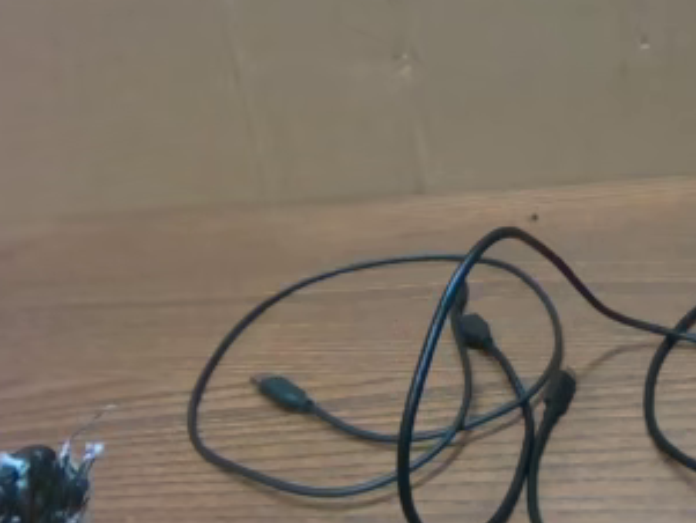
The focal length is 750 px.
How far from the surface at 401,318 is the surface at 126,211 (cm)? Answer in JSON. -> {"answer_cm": 39.0}
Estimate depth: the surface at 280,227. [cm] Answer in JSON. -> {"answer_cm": 65.9}
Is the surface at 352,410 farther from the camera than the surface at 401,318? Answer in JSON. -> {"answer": false}
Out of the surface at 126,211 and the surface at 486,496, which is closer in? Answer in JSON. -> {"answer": "surface at 486,496"}
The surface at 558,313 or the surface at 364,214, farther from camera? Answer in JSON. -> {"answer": "surface at 364,214"}
